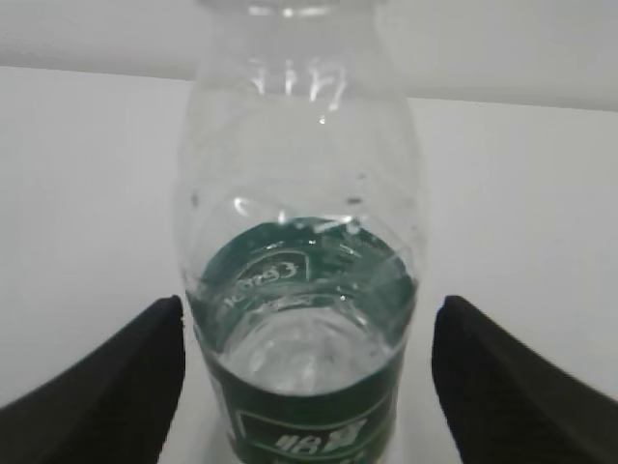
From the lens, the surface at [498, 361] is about 8.5 centimeters away.
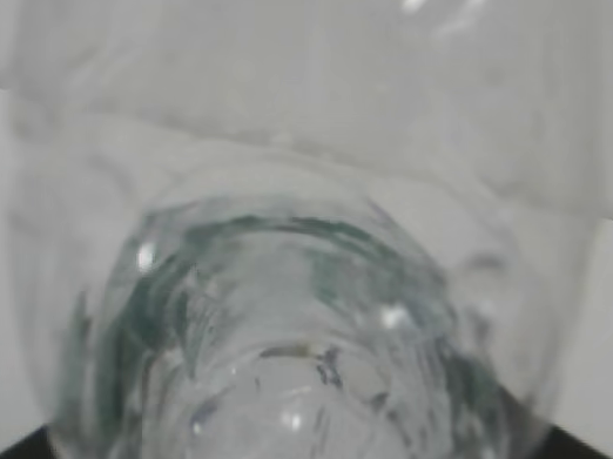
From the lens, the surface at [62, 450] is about 7.3 centimeters away.
